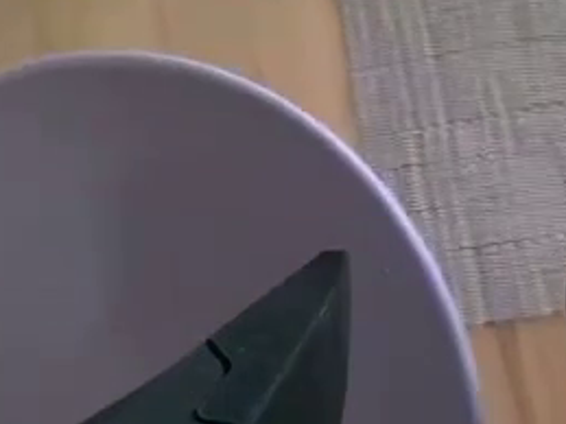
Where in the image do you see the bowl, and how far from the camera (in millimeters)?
[86, 311], 192 millimeters

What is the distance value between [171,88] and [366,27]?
0.075 m

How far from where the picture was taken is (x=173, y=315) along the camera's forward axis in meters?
0.190

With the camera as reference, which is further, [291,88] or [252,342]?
[291,88]

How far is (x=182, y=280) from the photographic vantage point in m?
0.186

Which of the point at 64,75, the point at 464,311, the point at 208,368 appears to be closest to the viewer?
the point at 208,368

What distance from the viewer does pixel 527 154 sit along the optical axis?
0.181 metres

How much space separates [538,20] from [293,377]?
149 millimetres

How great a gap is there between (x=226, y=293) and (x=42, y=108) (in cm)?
6.1

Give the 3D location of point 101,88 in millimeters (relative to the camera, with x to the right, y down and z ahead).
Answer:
(-37, -26, 154)

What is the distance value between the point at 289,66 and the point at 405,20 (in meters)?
0.036

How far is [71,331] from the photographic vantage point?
7.60 inches

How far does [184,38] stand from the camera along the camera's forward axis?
8.68 inches

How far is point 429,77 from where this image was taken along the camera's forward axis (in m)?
0.193

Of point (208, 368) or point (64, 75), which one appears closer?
point (208, 368)

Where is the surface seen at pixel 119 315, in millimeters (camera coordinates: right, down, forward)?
(-41, 26, 193)

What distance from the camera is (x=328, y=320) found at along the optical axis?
86 millimetres

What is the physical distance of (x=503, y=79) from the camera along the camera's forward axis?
0.186 m
